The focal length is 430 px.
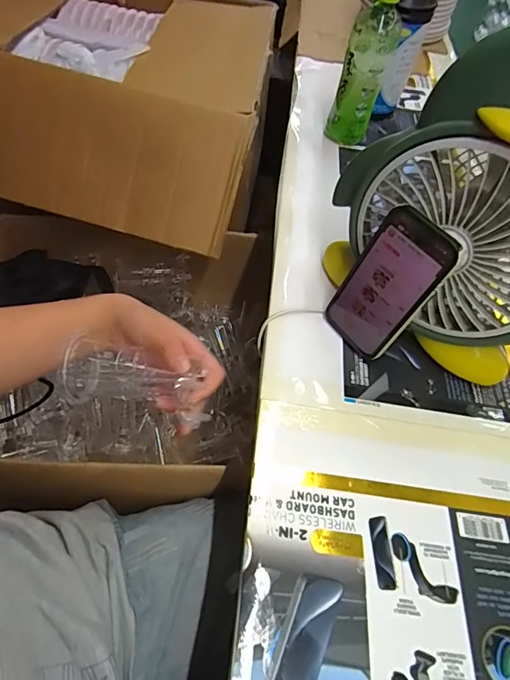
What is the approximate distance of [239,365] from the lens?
0.80 metres

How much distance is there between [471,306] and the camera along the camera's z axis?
16.20 inches

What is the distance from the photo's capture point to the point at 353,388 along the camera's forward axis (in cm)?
44.3

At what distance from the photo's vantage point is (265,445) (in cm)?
40.1

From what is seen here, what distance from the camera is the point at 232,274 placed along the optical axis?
2.708 feet

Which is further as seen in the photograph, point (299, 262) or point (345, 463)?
point (299, 262)

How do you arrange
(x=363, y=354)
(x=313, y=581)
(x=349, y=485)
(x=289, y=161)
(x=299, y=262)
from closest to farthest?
(x=313, y=581) → (x=349, y=485) → (x=363, y=354) → (x=299, y=262) → (x=289, y=161)

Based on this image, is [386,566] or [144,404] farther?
[144,404]

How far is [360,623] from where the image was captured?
0.34 m

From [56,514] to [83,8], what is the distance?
0.88 metres

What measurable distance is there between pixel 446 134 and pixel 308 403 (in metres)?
0.26

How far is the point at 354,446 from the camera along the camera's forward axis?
41.2cm

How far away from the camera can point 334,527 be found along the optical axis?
371 mm

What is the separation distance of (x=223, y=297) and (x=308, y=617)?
0.61 metres

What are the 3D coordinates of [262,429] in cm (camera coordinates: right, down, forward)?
(0.7, 8.3, 40.8)

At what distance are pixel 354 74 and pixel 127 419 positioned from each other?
2.174 ft

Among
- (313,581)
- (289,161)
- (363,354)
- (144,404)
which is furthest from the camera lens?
(144,404)

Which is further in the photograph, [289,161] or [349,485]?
[289,161]

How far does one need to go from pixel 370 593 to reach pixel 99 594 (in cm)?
25.2

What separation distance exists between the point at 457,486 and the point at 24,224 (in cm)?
68.7

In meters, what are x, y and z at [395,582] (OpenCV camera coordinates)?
(0.110, 0.190, 0.356)

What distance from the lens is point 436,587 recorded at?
35.8cm

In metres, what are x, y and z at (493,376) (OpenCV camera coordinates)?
(0.243, 0.037, 0.455)
